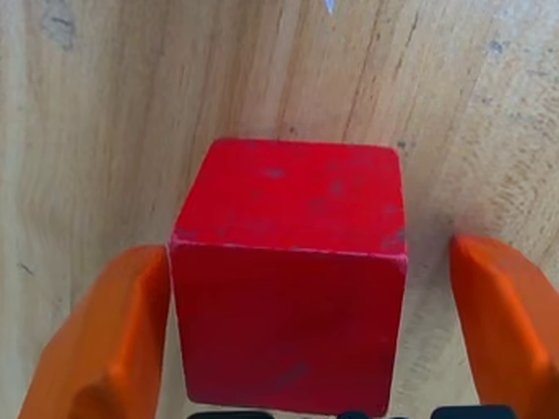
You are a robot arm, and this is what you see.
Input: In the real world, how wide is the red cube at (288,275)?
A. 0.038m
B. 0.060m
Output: A
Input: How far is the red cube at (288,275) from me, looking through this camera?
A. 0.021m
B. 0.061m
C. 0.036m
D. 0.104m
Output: D
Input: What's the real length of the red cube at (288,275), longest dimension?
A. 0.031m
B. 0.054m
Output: B
